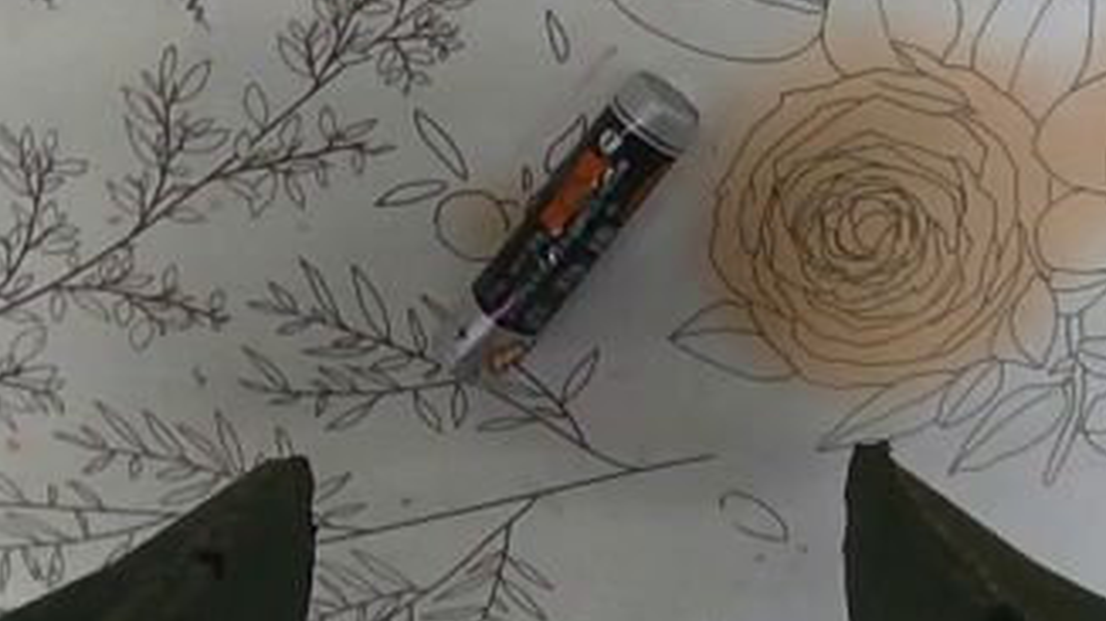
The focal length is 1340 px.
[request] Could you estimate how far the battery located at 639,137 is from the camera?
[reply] 146 mm
